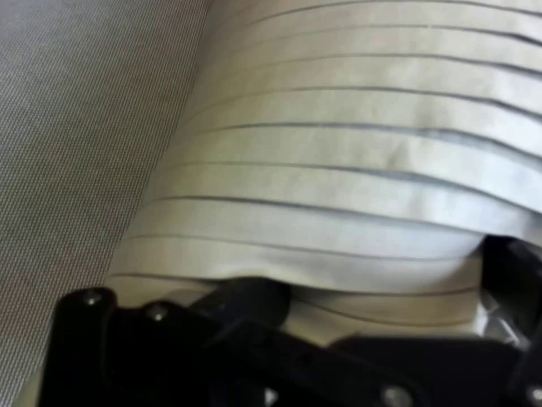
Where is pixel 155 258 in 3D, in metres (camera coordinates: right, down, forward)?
(-0.036, 0.017, 0.129)

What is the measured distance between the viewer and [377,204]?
12.3 cm

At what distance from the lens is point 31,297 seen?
18.2cm

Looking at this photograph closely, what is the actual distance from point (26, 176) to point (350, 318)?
16.3cm

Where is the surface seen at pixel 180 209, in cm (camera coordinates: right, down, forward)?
(-2.9, 0.2, 13.3)

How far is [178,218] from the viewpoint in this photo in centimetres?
13.2

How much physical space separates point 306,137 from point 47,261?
134 mm

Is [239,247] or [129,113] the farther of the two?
[129,113]

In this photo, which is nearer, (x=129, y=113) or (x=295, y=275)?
(x=295, y=275)

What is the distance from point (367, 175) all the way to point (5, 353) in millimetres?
161

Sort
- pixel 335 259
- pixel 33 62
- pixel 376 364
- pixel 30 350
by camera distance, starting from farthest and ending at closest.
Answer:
pixel 33 62
pixel 30 350
pixel 335 259
pixel 376 364

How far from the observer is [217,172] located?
0.435 ft

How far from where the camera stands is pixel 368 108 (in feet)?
0.418

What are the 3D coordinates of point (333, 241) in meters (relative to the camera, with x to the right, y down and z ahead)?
(0.019, 0.011, 0.123)

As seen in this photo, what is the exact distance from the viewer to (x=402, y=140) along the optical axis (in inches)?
4.91

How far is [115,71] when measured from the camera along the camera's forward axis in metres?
0.231

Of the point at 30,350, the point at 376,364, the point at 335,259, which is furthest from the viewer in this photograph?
the point at 30,350

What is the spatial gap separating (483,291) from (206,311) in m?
0.102

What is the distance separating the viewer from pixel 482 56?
0.427 ft

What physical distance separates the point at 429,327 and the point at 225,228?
0.234 feet

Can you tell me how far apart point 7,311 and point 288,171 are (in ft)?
0.454

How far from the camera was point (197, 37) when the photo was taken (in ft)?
0.831

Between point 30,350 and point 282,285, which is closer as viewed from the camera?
point 282,285
